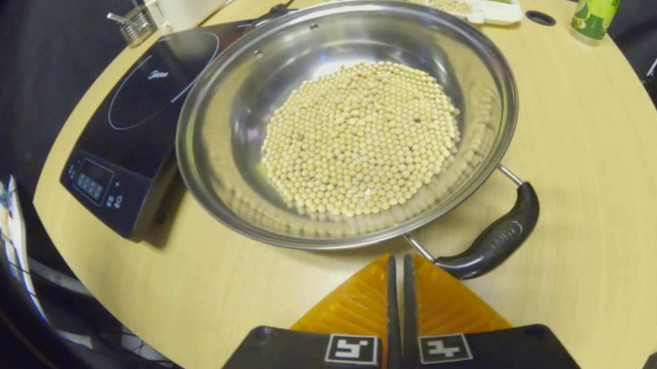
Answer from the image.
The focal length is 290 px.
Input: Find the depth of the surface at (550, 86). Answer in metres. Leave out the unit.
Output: 0.244
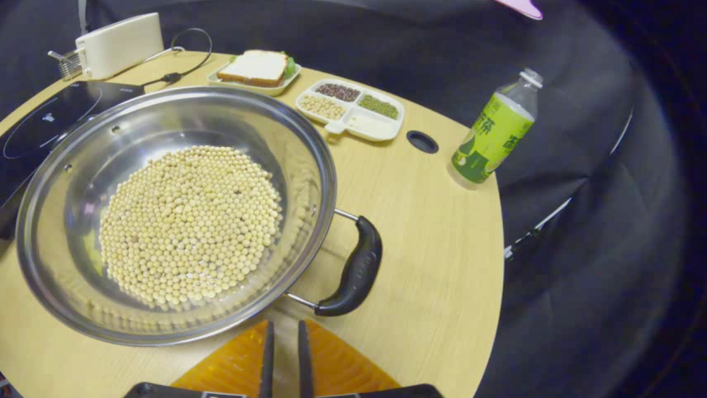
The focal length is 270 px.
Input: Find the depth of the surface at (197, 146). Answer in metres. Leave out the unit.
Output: 0.245
